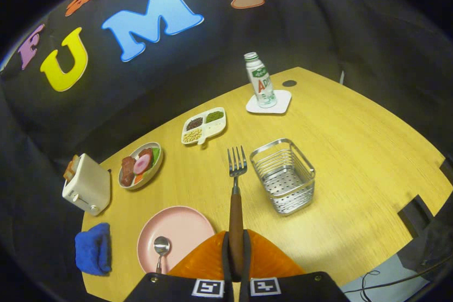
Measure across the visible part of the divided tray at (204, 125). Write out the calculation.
True size ≈ 15.6 cm
Edges: (181, 137), (226, 117)
Size in pixels = sqrt((226 - 181)^2 + (137 - 117)^2) = 49 px
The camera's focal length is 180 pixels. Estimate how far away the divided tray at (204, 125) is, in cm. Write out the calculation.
Depth = focal length * true size / size in pixels = 180 * 15.6 / 49 = 57.3 cm
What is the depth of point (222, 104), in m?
0.616
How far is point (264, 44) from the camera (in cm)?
56.2
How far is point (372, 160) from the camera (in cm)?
28.0
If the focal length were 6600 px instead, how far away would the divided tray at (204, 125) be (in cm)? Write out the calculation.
Depth = focal length * true size / size in pixels = 6600 * 15.6 / 49 = 2101.2 cm
